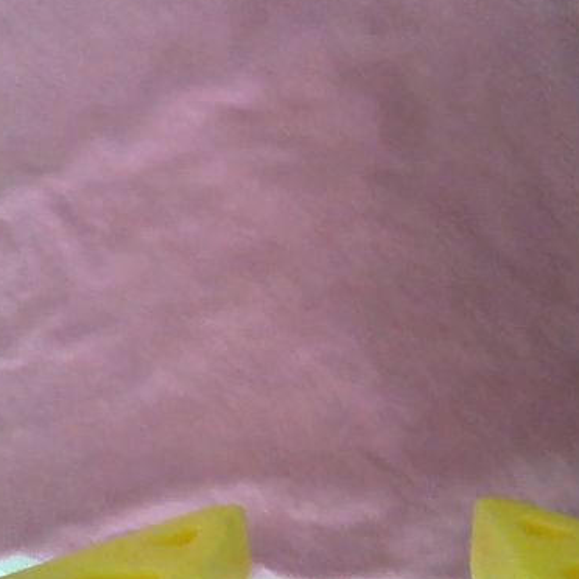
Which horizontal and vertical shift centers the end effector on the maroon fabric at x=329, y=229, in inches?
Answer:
left: 0.3, up: 1.0
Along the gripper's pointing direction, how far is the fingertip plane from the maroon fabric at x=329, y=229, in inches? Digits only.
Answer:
2.6
